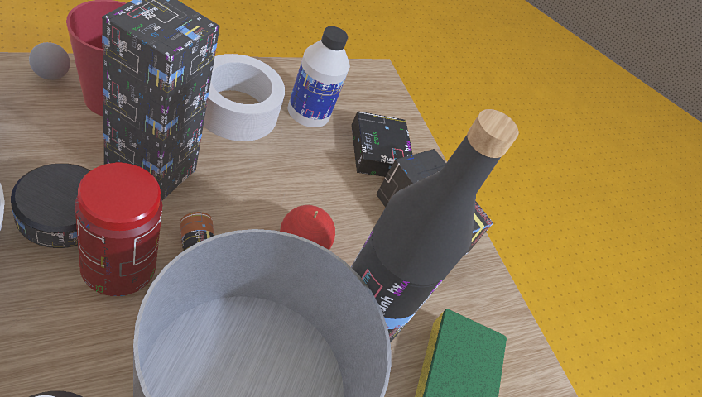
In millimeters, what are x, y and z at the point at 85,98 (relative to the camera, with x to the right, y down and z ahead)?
(-306, -116, 667)

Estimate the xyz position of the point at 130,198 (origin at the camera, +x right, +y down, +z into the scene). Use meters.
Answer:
(-0.182, 0.000, 0.476)

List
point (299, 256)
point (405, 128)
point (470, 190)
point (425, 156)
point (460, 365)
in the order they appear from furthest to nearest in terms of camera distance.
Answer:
point (405, 128), point (425, 156), point (460, 365), point (299, 256), point (470, 190)

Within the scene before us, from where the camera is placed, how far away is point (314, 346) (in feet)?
1.895

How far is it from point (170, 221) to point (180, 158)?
0.069m

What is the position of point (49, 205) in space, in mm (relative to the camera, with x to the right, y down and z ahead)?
(-286, 7, 548)

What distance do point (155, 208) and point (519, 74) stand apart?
90.28 inches

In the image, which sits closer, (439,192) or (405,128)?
(439,192)

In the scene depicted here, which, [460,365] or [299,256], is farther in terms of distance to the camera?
[460,365]

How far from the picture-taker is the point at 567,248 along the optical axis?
6.339ft

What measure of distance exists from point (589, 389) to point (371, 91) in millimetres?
1193

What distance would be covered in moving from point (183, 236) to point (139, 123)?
0.120 m

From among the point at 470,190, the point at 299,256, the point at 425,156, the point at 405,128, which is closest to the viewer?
the point at 470,190

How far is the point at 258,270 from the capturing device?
1.813 ft

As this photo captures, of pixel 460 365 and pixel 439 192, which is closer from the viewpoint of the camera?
pixel 439 192

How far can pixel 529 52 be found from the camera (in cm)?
266.8

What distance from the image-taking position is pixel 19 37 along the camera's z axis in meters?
1.758

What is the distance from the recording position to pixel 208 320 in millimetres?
560

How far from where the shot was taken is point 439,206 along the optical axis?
1.425 ft

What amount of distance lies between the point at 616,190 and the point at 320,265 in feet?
6.512

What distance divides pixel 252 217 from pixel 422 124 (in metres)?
0.322

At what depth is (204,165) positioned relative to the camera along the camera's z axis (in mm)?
681

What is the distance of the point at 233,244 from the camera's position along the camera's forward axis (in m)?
0.509
